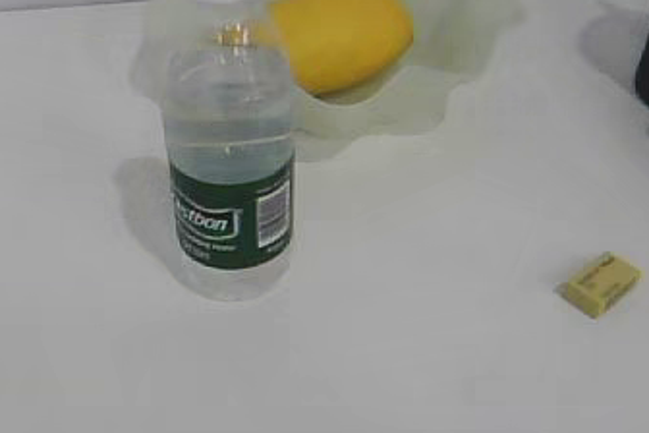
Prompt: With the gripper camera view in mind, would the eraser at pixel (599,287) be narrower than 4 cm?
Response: Yep

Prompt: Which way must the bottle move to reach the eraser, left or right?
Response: right

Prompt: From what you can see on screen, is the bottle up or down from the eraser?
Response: up

